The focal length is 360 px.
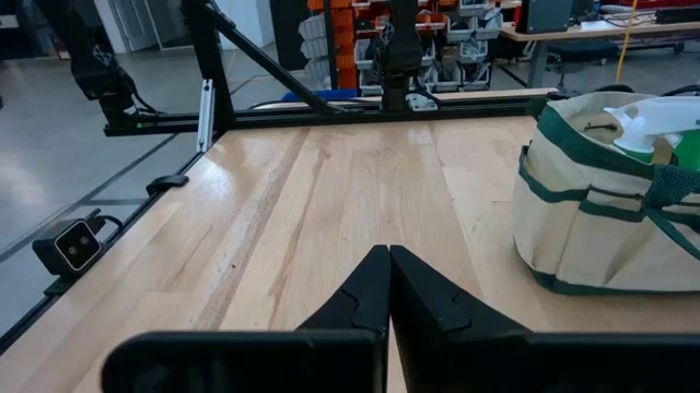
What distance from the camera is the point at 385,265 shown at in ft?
0.287

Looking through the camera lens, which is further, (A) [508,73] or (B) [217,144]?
(A) [508,73]

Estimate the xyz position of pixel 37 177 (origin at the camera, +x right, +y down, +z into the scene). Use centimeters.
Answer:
(-238.2, -16.9, 265.3)

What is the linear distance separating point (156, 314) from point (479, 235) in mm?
342

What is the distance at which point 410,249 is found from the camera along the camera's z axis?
0.385 meters

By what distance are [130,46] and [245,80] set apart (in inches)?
100.88

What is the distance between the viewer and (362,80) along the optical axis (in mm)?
2302

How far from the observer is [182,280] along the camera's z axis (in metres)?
0.370

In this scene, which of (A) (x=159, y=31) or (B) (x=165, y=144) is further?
(A) (x=159, y=31)

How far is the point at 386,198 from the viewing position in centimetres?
47.9

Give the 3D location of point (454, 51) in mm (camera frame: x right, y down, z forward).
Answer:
(634, -911, 2164)

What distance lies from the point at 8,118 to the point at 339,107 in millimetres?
5200

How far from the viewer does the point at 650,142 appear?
272 millimetres

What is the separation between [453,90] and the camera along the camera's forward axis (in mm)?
2241

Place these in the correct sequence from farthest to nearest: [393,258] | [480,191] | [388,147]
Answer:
[388,147], [480,191], [393,258]

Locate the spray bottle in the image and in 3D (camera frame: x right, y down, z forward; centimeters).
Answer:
[656,115], at (23.1, -6.4, 26.4)

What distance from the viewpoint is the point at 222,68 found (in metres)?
0.696

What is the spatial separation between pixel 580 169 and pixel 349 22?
99.02 inches
